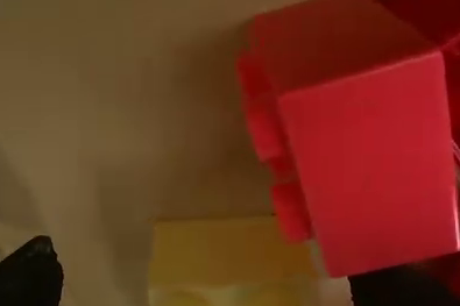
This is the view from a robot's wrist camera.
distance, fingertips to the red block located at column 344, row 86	0.06 metres.
